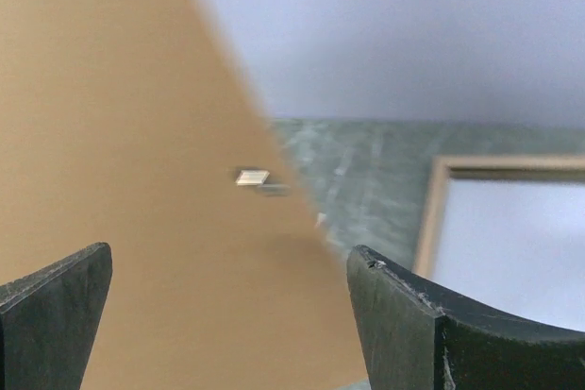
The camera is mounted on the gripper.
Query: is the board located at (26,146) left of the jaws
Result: Yep
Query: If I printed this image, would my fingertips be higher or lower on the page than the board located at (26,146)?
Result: Lower
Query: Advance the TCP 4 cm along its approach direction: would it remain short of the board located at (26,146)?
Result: Yep
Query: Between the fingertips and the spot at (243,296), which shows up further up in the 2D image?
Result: The fingertips
